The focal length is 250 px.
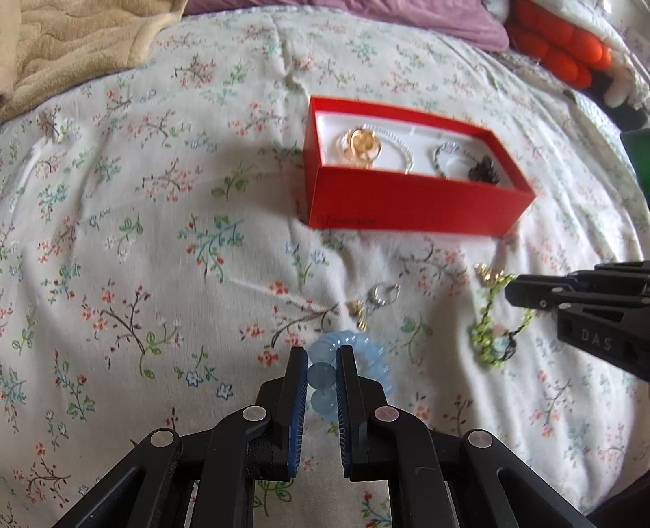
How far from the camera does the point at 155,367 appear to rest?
14.9cm

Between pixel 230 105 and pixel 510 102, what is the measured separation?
0.450 metres

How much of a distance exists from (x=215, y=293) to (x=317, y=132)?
0.126m

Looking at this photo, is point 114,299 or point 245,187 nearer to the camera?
point 114,299

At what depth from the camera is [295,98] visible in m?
0.285

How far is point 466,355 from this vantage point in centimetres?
18.3

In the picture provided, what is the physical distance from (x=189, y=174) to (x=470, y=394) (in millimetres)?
265

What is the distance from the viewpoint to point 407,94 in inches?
13.00

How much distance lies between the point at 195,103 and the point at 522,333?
384mm

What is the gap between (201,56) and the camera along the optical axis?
0.286 metres

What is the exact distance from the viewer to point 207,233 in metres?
0.195

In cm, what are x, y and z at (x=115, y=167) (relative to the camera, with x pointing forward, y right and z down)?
(21.6, -19.6, -9.9)

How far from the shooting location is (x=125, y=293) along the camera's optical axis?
0.167 m

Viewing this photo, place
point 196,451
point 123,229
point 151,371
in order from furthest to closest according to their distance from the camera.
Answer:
point 123,229, point 151,371, point 196,451

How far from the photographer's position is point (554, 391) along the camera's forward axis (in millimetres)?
176

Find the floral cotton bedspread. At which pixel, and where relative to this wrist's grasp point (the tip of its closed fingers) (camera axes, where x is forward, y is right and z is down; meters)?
(163, 252), offset (0.053, -0.111, -0.049)

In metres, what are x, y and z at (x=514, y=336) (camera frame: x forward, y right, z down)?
(0.196, 0.148, 0.050)

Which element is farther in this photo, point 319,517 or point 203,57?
point 203,57
